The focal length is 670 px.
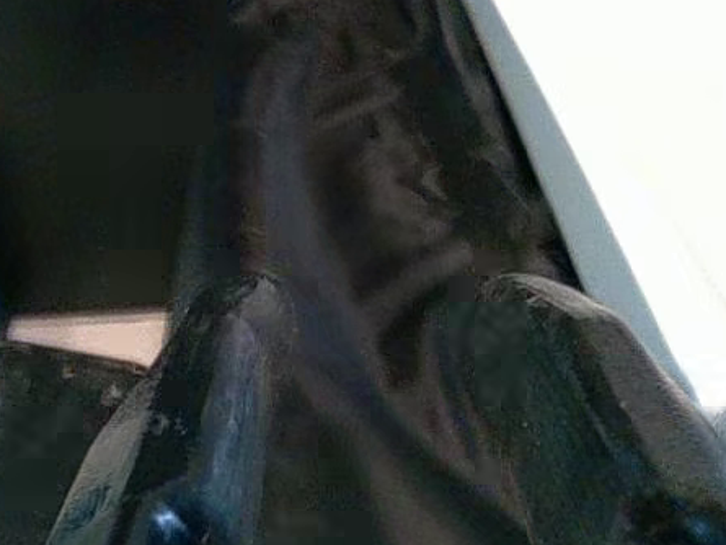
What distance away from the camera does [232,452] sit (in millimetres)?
64

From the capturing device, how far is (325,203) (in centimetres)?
29.9

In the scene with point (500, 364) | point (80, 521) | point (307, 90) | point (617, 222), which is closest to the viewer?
point (80, 521)

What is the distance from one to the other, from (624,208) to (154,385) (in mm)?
221

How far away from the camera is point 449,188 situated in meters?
0.305

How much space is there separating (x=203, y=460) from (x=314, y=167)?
26.9 cm

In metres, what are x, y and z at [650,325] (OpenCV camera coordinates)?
(0.087, 0.016, 0.207)

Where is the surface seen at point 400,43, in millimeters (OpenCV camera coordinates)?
(24, -146, 426)

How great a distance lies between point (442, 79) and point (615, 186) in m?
0.154

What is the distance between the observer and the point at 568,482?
0.072 m

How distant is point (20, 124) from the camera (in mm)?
821

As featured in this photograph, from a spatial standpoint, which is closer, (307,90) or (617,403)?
(617,403)

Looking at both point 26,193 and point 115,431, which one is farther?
point 26,193

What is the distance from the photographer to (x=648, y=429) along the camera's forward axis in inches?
2.53

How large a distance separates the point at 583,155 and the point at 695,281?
0.079m

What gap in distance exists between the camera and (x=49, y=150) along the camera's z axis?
0.836m

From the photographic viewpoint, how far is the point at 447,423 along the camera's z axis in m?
0.203

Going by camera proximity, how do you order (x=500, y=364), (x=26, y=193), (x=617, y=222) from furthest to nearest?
(x=26, y=193) → (x=617, y=222) → (x=500, y=364)

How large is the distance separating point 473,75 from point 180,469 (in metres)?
0.359

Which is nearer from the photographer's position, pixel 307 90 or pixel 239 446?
pixel 239 446

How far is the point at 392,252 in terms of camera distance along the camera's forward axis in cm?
27.3

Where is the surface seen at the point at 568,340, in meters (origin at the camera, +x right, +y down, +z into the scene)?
(0.023, 0.008, 0.075)

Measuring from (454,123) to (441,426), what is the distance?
19.2 centimetres
